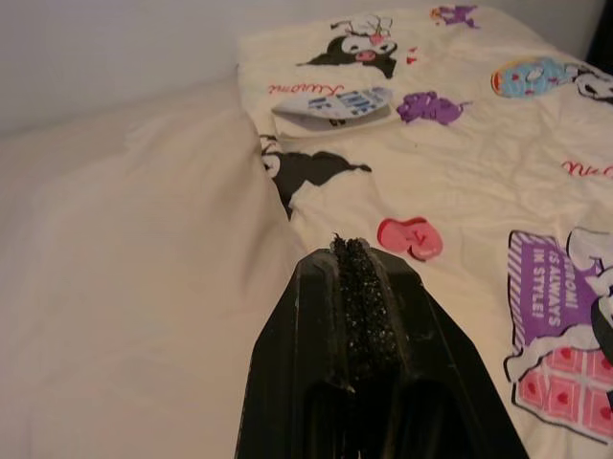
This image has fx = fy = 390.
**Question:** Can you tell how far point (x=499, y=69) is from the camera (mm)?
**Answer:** The camera is 720 millimetres from point (x=499, y=69).

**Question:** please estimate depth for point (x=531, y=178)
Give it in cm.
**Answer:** About 49.2 centimetres from the camera.

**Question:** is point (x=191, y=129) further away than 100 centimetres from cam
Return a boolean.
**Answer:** false

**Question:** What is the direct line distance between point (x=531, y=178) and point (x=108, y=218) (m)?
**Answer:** Estimated: 0.490 metres.

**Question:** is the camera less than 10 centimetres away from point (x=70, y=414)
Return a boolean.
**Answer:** false

